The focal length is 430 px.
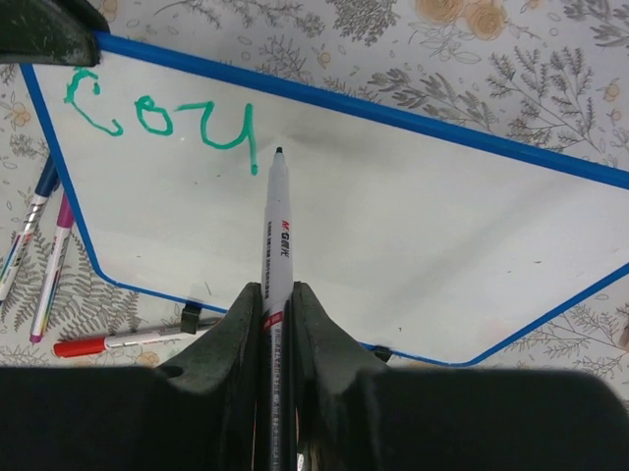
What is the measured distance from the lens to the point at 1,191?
12.51 inches

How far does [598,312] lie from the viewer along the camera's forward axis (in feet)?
1.271

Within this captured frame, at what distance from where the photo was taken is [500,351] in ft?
1.252

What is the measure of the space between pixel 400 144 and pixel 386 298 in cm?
12.8

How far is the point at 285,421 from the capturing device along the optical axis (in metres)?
0.093

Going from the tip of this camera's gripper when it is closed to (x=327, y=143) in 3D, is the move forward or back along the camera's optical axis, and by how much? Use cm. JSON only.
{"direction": "forward", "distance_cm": 3.5}

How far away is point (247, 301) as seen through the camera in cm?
12.1

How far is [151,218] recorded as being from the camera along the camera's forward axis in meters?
0.244

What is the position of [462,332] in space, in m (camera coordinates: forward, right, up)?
(0.301, 0.101, -0.067)

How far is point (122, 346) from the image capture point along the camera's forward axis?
1.117 ft

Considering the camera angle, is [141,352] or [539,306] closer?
[539,306]

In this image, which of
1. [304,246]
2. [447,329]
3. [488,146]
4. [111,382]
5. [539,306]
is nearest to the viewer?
[111,382]

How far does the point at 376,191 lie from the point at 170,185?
0.107 metres

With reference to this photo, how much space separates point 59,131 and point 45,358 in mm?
233

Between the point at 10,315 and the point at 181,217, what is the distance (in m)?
0.212

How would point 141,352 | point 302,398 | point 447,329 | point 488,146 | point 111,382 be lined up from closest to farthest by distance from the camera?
1. point 111,382
2. point 302,398
3. point 488,146
4. point 447,329
5. point 141,352

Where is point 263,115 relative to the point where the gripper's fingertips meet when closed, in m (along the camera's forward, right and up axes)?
(0.027, -0.008, 0.070)

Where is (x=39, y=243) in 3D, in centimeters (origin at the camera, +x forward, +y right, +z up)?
(32.6, -22.4, -0.7)

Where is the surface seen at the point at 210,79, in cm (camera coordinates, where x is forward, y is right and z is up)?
(16.4, -4.1, 6.1)

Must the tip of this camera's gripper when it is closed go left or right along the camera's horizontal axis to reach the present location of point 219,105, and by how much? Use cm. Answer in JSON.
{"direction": "left", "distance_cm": 2.6}

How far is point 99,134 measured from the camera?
0.195 m

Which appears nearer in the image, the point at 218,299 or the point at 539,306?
the point at 539,306

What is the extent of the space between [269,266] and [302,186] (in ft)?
0.261

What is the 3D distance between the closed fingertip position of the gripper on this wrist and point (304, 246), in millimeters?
99

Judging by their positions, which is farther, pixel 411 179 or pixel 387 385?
pixel 411 179

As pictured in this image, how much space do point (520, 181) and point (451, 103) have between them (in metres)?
0.184

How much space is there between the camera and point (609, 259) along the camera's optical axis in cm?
22.3
